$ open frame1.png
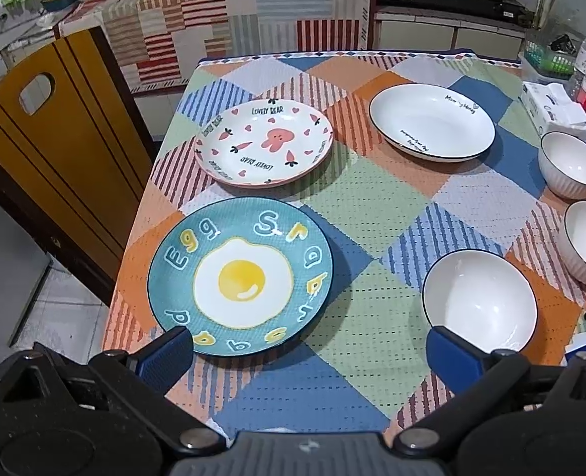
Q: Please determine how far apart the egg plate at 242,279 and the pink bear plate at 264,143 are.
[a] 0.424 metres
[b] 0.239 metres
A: b
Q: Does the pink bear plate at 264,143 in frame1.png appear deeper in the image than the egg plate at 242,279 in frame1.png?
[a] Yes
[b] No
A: a
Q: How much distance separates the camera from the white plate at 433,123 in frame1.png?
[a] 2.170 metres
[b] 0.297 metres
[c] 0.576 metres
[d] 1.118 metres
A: c
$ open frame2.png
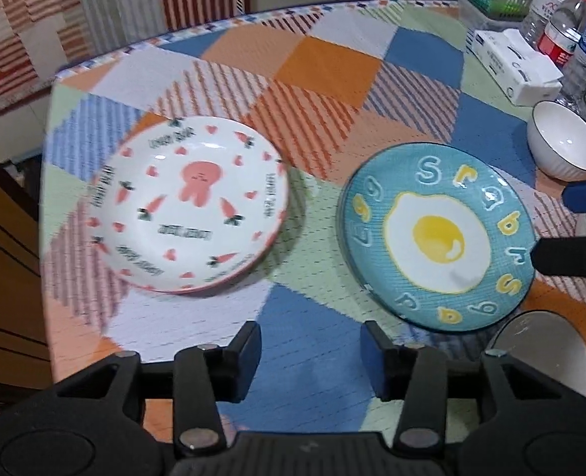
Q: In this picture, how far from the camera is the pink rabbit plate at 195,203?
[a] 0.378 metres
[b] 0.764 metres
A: a
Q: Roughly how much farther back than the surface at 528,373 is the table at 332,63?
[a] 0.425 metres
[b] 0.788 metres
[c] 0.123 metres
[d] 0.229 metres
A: a
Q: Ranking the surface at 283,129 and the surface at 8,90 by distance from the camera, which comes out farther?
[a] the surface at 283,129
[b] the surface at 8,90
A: b
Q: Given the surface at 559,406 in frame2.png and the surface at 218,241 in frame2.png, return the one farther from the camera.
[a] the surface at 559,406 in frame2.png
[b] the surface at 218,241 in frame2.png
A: b
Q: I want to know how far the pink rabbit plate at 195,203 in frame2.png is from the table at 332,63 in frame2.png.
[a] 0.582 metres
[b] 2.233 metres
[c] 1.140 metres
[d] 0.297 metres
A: d
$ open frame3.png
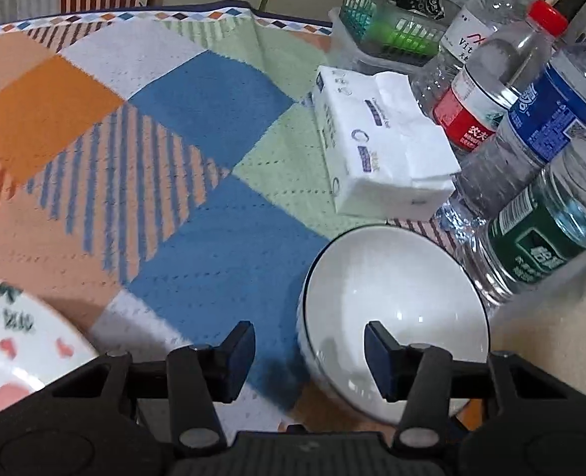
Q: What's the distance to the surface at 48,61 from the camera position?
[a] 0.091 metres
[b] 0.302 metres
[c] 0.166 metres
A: b
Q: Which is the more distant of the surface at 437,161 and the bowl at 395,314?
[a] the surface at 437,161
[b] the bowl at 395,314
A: a
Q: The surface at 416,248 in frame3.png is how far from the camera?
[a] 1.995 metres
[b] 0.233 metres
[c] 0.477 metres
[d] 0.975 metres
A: b
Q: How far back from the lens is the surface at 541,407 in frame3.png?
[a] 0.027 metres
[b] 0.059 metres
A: b
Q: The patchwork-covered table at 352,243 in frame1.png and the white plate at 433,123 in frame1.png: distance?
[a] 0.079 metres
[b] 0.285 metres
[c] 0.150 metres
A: b
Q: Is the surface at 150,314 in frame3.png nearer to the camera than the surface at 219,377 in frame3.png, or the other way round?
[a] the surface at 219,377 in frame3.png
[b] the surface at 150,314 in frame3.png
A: a
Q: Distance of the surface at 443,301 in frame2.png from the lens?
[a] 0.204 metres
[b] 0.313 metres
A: b
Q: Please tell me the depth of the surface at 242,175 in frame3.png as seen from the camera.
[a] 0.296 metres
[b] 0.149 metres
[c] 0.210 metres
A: a
